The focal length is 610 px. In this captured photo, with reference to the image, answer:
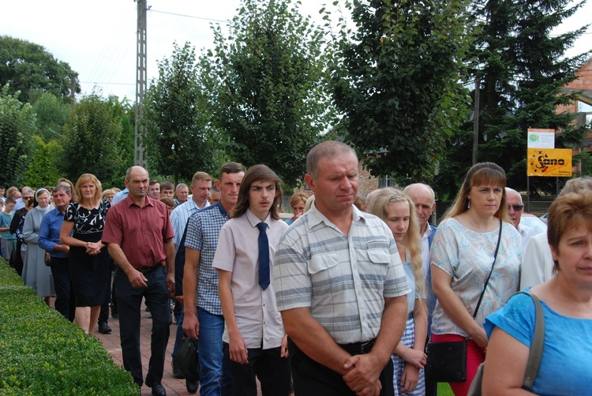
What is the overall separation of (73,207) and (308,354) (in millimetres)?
5684

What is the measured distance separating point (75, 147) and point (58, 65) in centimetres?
5017

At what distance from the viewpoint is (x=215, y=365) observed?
507 cm

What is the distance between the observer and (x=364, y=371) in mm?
2900

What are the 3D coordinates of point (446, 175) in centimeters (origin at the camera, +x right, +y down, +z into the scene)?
(734, -110, 2978)

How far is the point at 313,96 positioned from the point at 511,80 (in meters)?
17.9

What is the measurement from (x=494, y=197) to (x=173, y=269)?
3699mm

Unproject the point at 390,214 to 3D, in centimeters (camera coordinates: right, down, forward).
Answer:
(65, 12, 423)

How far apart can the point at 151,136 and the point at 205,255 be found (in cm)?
1576

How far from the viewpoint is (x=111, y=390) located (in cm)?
429

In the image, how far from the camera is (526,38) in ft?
94.5

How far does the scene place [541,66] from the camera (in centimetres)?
2892

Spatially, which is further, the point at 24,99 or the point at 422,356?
the point at 24,99

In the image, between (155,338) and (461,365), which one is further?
(155,338)

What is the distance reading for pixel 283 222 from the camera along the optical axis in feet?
15.6

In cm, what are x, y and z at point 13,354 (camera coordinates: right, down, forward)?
(-222, 123, 479)

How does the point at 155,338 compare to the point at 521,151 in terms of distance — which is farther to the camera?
the point at 521,151

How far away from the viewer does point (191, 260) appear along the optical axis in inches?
202

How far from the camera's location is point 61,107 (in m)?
69.8

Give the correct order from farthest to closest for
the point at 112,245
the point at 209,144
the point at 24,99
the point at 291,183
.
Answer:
the point at 24,99 > the point at 209,144 > the point at 291,183 > the point at 112,245

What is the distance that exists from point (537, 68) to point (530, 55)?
0.82 metres

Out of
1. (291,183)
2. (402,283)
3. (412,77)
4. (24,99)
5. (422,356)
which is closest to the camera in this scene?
(402,283)

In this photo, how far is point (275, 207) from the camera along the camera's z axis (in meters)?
4.74
